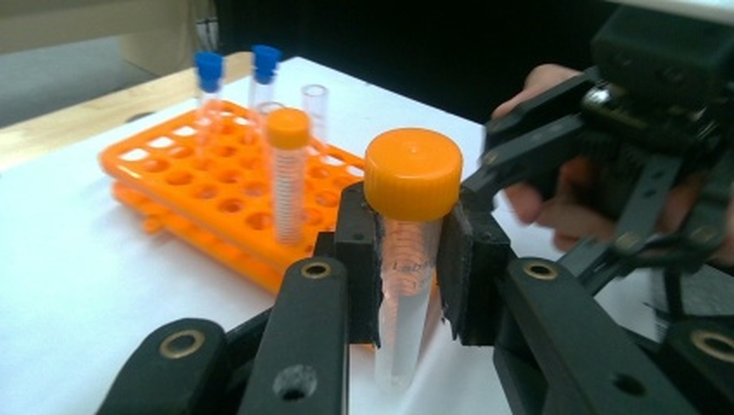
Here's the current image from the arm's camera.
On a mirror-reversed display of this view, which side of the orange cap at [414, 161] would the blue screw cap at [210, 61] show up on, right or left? right
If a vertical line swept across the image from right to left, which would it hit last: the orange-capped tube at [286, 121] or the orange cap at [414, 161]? the orange-capped tube
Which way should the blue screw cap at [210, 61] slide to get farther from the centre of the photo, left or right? left
